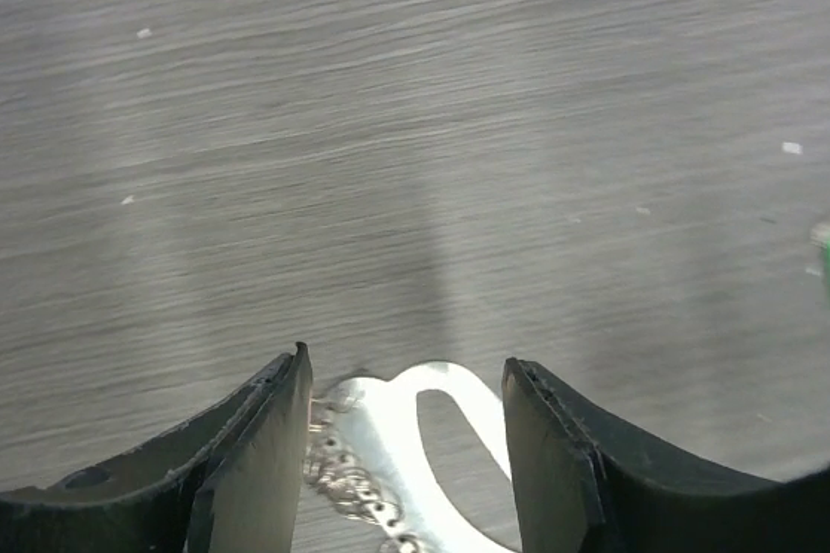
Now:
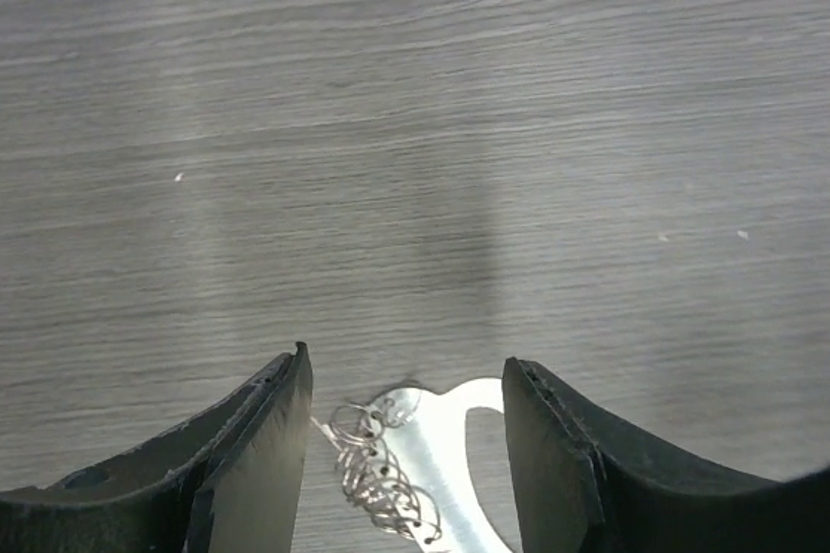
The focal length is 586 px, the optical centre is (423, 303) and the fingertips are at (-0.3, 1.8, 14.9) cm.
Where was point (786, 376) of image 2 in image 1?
[695, 335]
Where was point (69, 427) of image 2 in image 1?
[34, 448]
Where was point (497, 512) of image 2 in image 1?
[454, 489]
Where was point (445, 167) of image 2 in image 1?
[373, 171]
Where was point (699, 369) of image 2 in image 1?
[619, 335]
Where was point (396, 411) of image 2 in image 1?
[348, 400]
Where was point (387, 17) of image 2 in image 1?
[310, 43]
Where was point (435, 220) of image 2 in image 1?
[368, 220]
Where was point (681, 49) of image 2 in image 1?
[568, 55]
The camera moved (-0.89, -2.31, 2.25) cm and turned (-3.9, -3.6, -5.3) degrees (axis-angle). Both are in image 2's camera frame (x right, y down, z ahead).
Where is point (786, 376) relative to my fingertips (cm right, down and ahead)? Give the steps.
Match in image 1: (695, 335)
Lens distortion: small
With the camera's turn undone = (695, 335) rotated by (3.9, 3.6, 5.3) degrees = (738, 323)
Disparity in y = 323 - 376 = -53 px
Pixels from centre = 323 - 303 = 20 px
Depth = (focal length * move down - pixels from centre * move ahead) / disparity = (586 * (-2.31) - 20 * 2.25) / (-53) = (-1353.66 - 45) / (-53) = -1398.66 / (-53) = 26.4 cm
Right of the camera = (x - centre x) * depth / focal length = (786 - 423) * 26.4 / 586 = 16.4 cm
Down from the camera = (y - centre y) * depth / focal length = (376 - 303) * 26.4 / 586 = 3.3 cm
From the fingertips = (right, down, depth) - fingertips = (16.4, 3.3, 26.4) - (-0.3, 1.8, 14.9) = (16.7, 1.5, 11.5) cm
Would the fingertips close on that exact spot? no
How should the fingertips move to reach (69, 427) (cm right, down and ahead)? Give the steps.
Match in image 1: (34, 448)
Lens distortion: small
With the camera's turn undone = (34, 448) rotated by (3.9, 3.6, 5.3) degrees = (80, 369)
Disparity in y = 369 - 427 = -58 px
Pixels from centre = 369 - 303 = 66 px
Depth = (focal length * move down - pixels from centre * move ahead) / disparity = (586 * (-2.31) - 66 * 2.25) / (-58) = (-1353.66 - 148.5) / (-58) = -1502.16 / (-58) = 25.9 cm
Right of the camera ~ -15.9 cm
Down from the camera ~ 5.6 cm
From the fingertips = (right, down, depth) - fingertips = (-15.9, 5.6, 25.9) - (-0.3, 1.8, 14.9) = (-15.6, 3.8, 11.0) cm
Would the fingertips close on that exact spot? no
